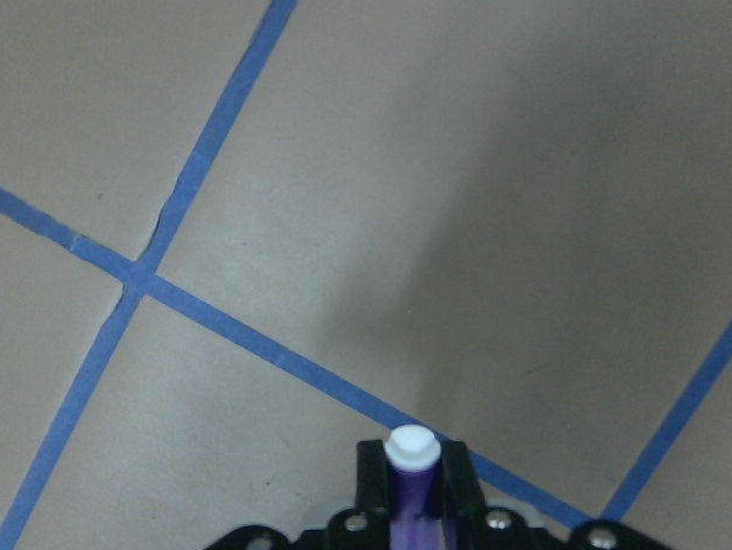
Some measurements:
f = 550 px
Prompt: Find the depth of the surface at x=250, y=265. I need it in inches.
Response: Around 9.5 in.

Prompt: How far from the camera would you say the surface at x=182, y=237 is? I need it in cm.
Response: I'd say 24.0 cm.

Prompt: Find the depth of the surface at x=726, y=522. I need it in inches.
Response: Roughly 10.0 in.

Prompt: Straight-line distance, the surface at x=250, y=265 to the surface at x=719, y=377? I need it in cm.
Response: Around 21.6 cm, point to point.

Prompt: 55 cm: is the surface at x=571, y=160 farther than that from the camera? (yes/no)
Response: no

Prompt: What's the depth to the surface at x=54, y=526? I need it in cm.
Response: Roughly 25.9 cm.

